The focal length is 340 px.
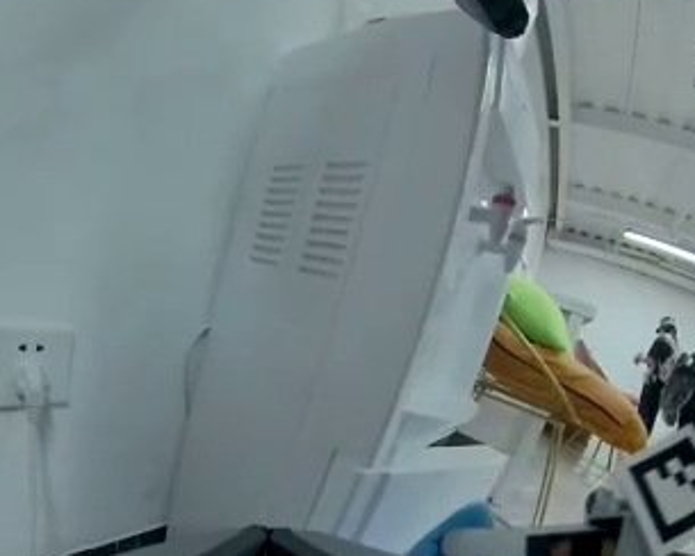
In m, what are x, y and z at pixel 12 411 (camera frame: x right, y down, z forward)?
(-0.313, 0.111, 0.212)

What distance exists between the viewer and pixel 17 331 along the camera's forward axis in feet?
0.713

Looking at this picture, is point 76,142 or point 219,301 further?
point 219,301

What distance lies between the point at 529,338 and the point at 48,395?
0.970m

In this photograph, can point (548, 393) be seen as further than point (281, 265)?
Yes

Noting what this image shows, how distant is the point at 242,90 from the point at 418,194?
24.4 cm

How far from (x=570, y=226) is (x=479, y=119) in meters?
5.830

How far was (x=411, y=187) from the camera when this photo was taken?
0.345 metres

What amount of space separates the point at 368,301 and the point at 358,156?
0.159 m

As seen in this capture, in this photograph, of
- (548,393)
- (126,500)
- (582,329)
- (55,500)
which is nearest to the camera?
(55,500)

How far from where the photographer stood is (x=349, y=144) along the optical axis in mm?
393

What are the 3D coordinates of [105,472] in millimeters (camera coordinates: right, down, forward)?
(-285, 226, 300)

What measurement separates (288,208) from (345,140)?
101mm

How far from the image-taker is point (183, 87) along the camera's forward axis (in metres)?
0.334

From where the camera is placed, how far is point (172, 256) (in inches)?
13.87

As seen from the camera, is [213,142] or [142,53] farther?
[213,142]

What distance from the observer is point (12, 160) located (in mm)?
206

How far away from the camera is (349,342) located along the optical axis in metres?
0.343

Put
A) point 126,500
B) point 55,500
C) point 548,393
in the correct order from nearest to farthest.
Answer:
point 55,500 → point 126,500 → point 548,393

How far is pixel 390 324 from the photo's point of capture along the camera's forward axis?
12.87 inches

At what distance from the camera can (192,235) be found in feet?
1.217

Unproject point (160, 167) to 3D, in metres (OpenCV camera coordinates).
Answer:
(-0.184, -0.123, 0.327)

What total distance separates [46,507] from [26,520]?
0.030 meters
